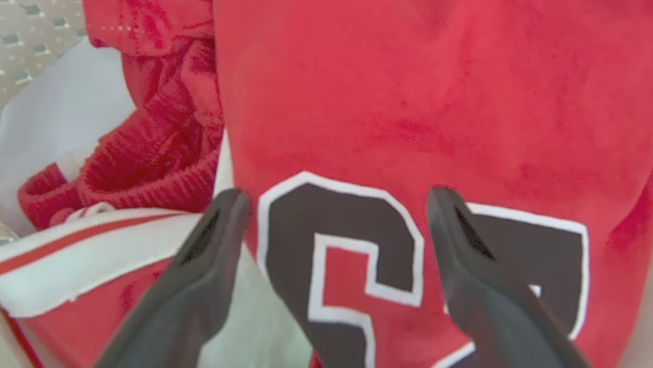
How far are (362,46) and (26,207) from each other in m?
0.139

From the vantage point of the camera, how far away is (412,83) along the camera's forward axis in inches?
4.62

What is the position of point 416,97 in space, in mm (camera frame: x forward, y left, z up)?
(118, -24, 23)

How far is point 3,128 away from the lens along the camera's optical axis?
0.170 meters

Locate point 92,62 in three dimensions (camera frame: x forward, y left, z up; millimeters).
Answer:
(181, 96, 50)

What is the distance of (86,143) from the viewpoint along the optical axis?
0.180 metres

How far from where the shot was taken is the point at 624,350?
13.5 cm

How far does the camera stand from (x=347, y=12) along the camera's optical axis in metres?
0.114

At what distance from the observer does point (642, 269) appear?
0.137m

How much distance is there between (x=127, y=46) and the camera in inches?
6.25

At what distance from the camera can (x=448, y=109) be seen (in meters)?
0.119

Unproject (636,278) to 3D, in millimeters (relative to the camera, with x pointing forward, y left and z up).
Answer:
(136, -95, -29)

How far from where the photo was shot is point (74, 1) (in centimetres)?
17.1
